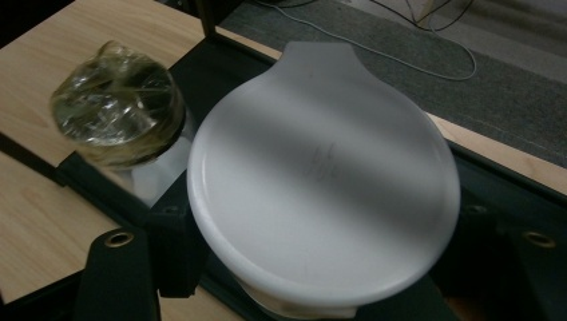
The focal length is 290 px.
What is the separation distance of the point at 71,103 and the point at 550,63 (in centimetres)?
170.2

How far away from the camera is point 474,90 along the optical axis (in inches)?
45.64

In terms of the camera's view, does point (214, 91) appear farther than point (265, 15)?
No

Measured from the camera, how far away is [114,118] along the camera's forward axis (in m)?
0.13

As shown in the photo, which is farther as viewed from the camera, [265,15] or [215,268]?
[265,15]

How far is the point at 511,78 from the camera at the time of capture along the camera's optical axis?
1193mm

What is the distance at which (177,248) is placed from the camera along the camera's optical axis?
70 millimetres

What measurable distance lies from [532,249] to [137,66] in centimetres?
15.9

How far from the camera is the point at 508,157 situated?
25.6 centimetres

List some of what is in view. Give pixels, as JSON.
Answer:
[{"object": "white-lidded jar", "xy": [324, 181]}]

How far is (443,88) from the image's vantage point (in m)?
1.16

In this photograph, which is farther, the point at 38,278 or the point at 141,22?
the point at 141,22

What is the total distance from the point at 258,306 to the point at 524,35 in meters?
1.72

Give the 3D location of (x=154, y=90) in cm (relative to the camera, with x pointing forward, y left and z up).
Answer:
(13.5, 6.0, 3.3)

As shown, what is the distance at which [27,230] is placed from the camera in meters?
0.22

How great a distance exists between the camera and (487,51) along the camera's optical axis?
1.26 metres

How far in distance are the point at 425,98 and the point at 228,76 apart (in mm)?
1064

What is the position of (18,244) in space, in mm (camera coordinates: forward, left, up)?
(216, 198, -63)
